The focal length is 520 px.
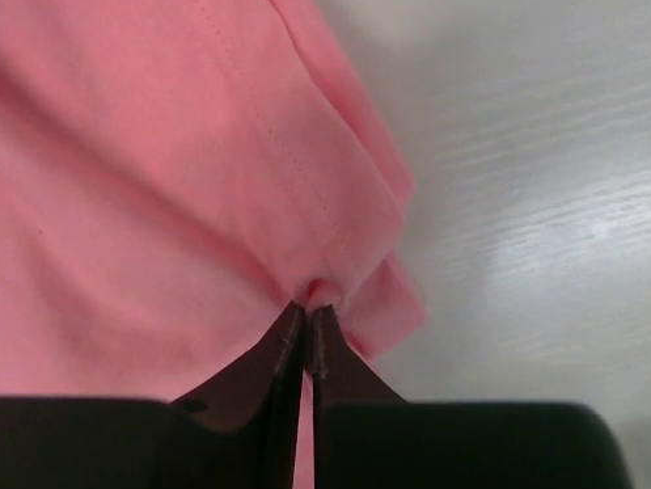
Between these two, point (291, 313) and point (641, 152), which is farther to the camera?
point (641, 152)

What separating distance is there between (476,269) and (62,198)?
0.410 feet

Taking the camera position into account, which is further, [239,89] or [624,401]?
[624,401]

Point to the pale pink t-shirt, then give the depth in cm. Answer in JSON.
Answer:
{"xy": [108, 168], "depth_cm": 14.3}

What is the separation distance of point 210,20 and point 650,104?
12.6cm

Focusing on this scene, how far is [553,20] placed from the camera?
139 mm

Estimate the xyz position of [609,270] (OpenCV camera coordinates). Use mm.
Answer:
(94, 9, 168)

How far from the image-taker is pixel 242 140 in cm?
14.0

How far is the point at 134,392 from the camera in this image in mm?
171

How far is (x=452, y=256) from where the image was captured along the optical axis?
163mm

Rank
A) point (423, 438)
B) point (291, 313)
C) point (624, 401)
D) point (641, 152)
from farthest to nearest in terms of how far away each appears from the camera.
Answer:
point (624, 401) > point (641, 152) > point (291, 313) > point (423, 438)

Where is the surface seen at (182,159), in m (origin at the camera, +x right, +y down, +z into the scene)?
(-0.039, -0.023, 0.143)

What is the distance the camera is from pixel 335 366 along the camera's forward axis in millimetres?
95

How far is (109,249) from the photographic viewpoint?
0.485 ft

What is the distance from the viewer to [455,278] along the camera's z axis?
165 millimetres

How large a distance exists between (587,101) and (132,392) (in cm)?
16.8

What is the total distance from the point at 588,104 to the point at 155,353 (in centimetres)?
15.2

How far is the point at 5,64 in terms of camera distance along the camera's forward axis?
0.437 ft
